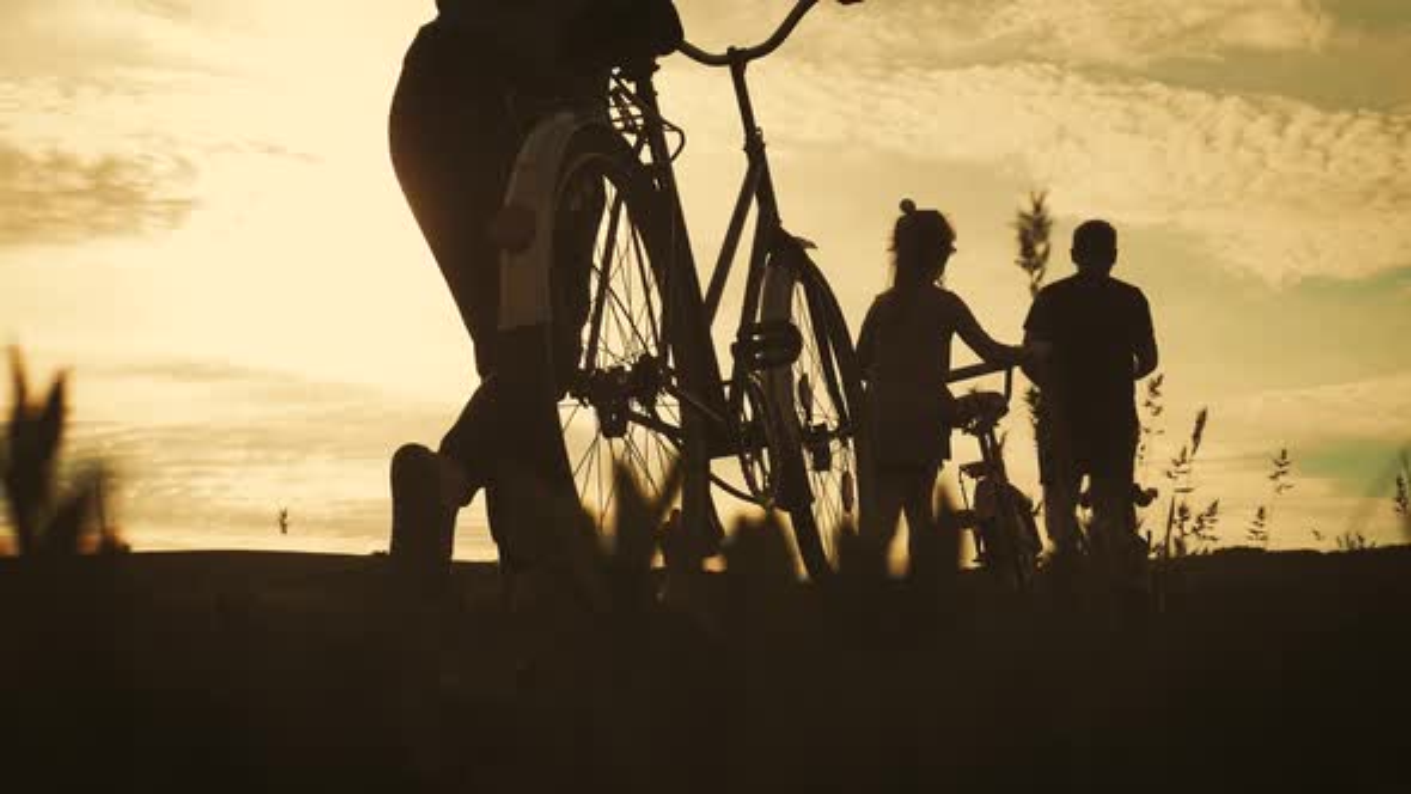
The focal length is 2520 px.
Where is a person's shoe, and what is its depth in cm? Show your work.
Location: (422, 515)
Opposite edges: (414, 446), (426, 582)
Span in pixels = √((426 - 414)² + (582 - 446)²) = 137 px
Physical span ≈ 24.2 cm
Depth = focal length · physical span / span in pixels = 2520 · 24.2 / 137 = 445.1 cm
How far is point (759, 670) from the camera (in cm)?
305.8
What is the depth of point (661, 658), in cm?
307.3
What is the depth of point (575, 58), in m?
5.644
